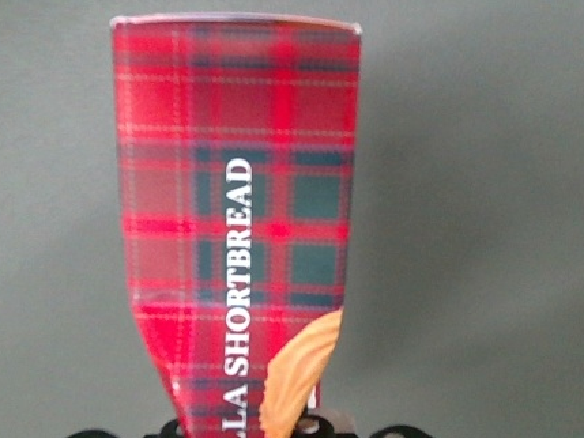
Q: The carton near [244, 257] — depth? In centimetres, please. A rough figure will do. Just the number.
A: 9
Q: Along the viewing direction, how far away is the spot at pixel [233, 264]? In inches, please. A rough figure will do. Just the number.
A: 3
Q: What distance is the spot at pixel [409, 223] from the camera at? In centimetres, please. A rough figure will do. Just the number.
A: 35
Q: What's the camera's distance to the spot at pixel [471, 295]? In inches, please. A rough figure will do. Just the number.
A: 14
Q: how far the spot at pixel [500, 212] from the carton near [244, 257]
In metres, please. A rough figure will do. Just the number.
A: 0.30
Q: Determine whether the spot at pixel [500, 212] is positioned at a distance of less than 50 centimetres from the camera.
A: Yes
